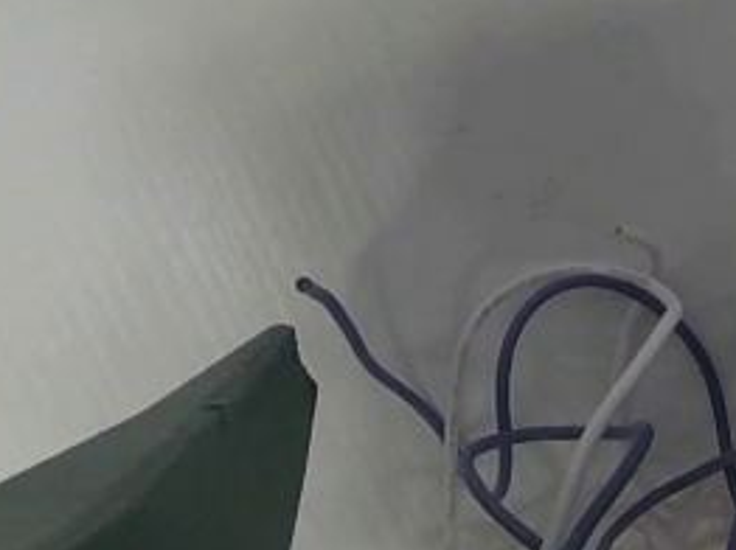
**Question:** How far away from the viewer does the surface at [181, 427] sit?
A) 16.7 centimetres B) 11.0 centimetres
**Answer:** B) 11.0 centimetres

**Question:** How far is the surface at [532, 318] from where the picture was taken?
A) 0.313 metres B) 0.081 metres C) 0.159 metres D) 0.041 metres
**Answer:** C) 0.159 metres

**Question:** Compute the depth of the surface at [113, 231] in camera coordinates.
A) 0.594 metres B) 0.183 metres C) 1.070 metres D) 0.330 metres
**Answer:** B) 0.183 metres

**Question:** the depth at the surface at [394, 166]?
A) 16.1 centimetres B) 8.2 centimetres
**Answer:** A) 16.1 centimetres

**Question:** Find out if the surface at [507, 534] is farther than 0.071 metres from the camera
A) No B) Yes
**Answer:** B) Yes

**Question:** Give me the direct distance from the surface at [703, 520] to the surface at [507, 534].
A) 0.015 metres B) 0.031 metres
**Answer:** B) 0.031 metres

